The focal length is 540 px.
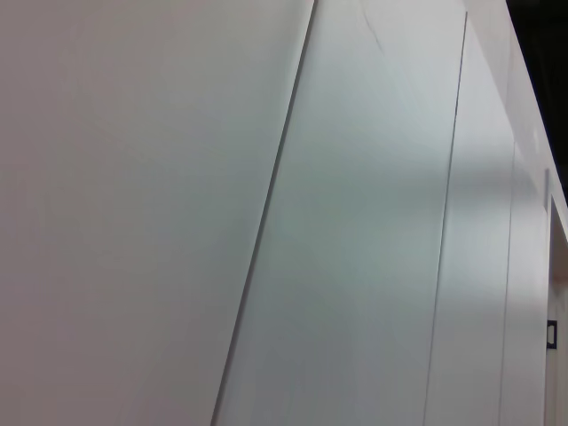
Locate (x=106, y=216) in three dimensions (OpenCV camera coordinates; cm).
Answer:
(-9.3, 0.1, 29.5)

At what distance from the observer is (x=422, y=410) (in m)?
0.67

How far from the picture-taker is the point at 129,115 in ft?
1.01

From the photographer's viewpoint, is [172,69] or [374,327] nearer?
[172,69]

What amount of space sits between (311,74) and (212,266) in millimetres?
199

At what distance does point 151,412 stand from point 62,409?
2.33 inches

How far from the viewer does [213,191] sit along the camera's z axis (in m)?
0.36

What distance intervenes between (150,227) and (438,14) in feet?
1.87

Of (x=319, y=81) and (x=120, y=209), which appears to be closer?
(x=120, y=209)

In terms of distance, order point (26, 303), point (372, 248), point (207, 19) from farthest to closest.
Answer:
point (372, 248) → point (207, 19) → point (26, 303)

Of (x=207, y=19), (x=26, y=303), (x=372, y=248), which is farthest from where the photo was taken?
(x=372, y=248)

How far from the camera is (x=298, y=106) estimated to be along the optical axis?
17.58 inches

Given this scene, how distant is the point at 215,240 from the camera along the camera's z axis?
14.33 inches

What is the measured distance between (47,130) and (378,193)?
1.233 feet

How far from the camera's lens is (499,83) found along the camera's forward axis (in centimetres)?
100.8

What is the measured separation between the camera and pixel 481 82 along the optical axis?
90.1cm

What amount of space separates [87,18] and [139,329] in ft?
0.57

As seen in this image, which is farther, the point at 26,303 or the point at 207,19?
the point at 207,19

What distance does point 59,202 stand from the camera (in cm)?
27.4

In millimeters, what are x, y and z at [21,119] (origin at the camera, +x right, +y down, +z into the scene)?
(-122, -46, 260)

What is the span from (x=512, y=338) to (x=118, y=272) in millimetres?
994

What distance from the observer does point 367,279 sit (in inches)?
21.69

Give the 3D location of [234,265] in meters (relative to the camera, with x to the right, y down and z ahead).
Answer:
(-0.031, 0.036, 0.380)
